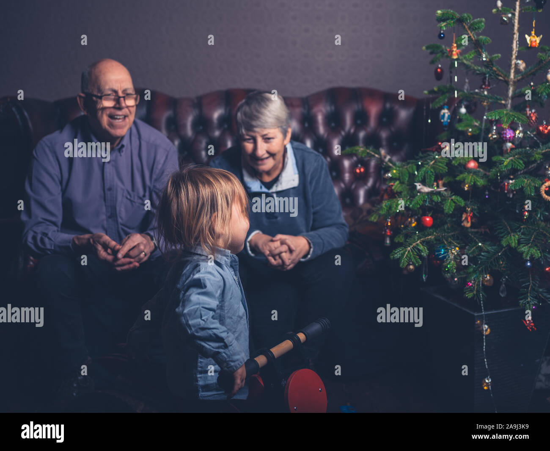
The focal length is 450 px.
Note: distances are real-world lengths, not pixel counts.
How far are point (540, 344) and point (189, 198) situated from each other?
1521mm

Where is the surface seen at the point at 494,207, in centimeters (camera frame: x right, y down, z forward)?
(91, -8, 187)

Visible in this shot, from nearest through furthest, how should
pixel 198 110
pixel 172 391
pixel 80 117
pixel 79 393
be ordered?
pixel 172 391, pixel 79 393, pixel 80 117, pixel 198 110

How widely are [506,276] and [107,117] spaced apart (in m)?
1.73

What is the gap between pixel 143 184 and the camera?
76.0 inches

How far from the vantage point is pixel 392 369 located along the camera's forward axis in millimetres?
2076

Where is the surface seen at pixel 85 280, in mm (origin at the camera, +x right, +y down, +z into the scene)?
(-742, 215, 1768)

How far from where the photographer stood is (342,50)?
2.98 m

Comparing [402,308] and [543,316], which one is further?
[402,308]

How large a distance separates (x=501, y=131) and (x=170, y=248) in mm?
1434

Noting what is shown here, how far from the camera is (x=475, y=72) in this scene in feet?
6.30

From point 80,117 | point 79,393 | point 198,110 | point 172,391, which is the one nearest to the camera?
point 172,391

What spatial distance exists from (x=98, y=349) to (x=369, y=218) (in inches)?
48.3

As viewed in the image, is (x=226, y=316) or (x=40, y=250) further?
(x=40, y=250)

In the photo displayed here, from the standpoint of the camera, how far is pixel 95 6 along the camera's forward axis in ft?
8.77

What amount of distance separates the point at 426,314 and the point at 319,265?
1.81ft

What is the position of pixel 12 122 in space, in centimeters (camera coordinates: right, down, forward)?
(-122, -48, 210)

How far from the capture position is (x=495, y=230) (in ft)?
6.02

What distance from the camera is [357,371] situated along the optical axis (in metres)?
2.02

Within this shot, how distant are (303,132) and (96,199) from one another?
3.86ft

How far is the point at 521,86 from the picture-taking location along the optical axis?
270cm

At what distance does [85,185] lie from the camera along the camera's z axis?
190 centimetres

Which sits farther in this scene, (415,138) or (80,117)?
(415,138)
